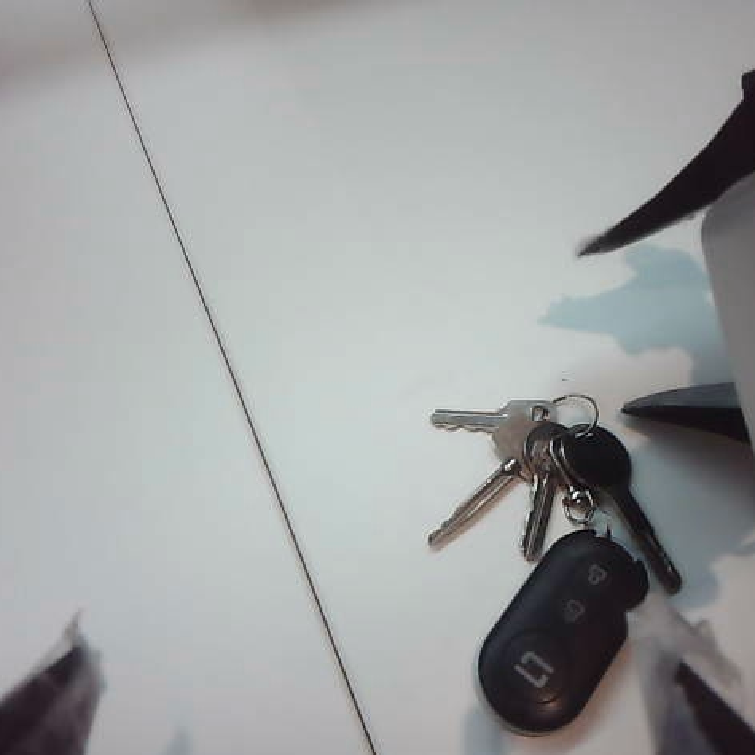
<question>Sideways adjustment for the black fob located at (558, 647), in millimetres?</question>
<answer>46 mm right</answer>
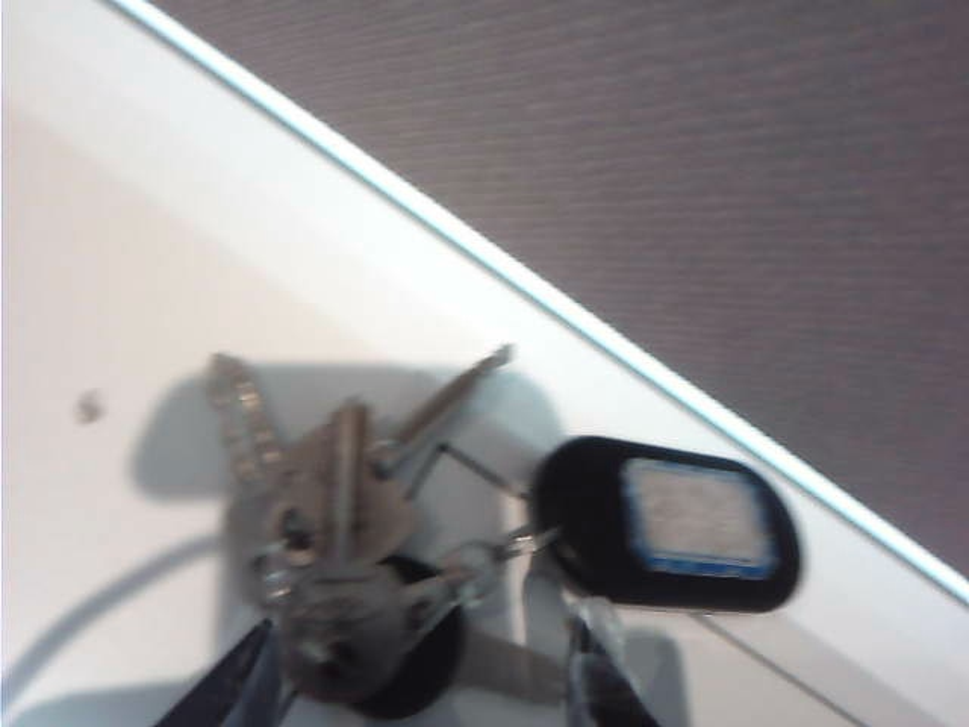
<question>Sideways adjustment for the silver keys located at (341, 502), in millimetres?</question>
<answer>22 mm left</answer>
